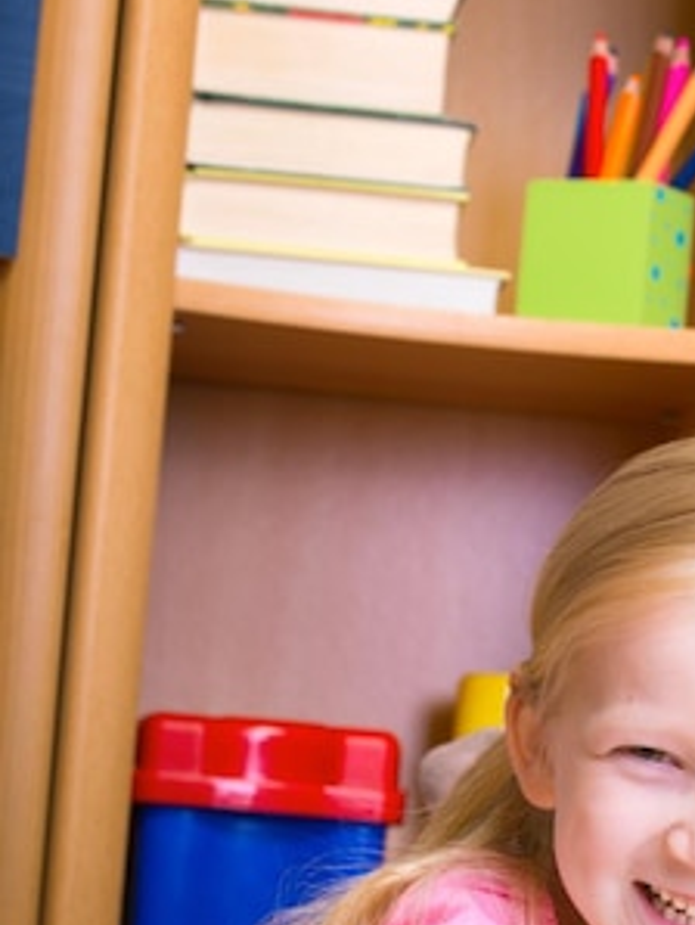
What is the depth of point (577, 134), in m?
2.30
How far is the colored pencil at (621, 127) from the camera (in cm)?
227.9
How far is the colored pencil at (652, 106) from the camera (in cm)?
242.7
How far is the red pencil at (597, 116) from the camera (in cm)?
228.6
